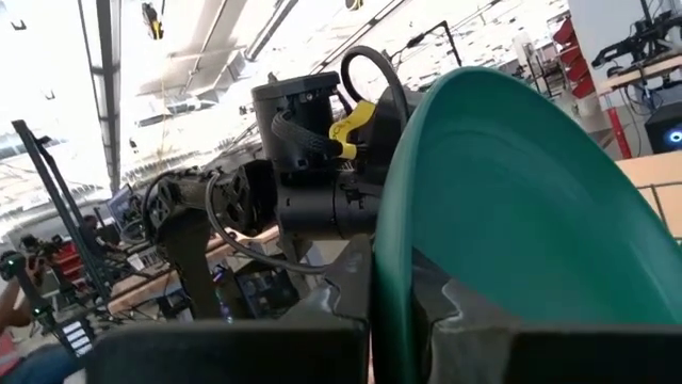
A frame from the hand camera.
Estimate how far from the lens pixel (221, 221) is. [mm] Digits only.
339
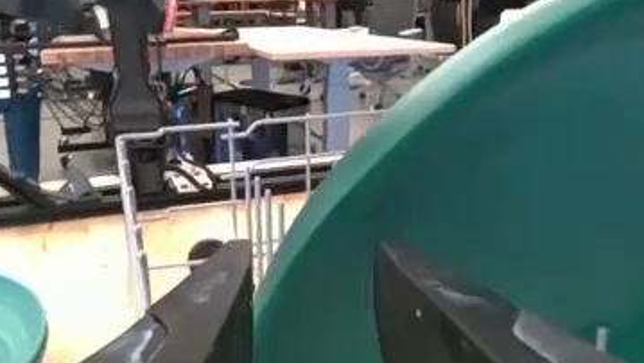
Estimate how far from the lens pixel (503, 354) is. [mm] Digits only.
66
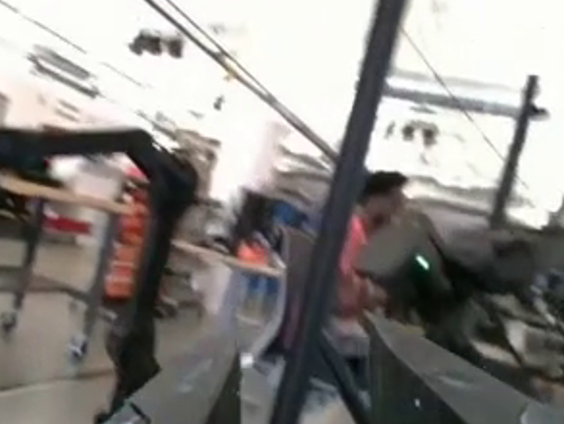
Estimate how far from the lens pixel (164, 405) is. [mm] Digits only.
71
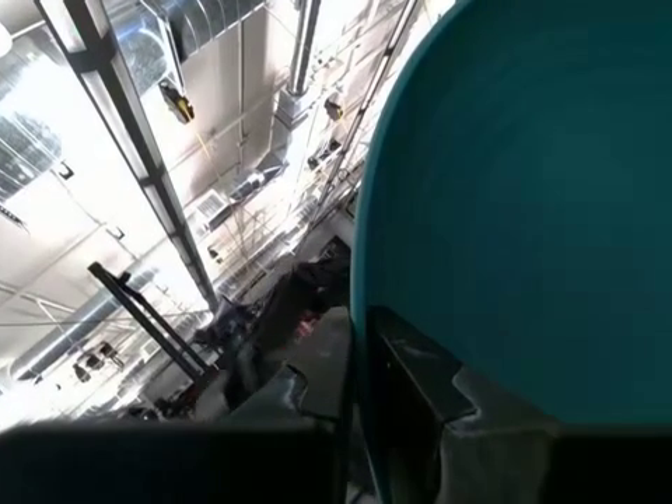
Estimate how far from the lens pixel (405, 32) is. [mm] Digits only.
4861
